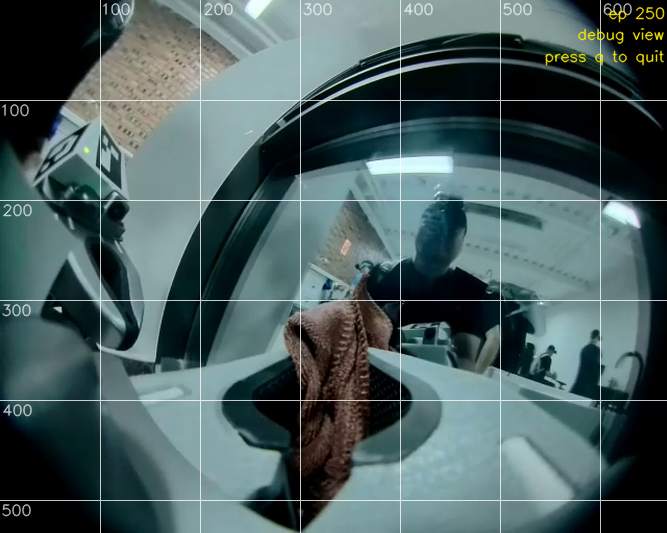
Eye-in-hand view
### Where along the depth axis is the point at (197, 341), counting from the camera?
40 cm.

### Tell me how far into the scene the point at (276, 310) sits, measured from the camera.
65 cm.

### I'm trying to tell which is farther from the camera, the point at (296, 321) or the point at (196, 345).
The point at (196, 345).

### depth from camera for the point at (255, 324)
59 cm.

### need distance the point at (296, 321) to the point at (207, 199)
49 cm.

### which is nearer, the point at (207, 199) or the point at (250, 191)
The point at (207, 199).

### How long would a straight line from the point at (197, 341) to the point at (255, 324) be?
23 cm.

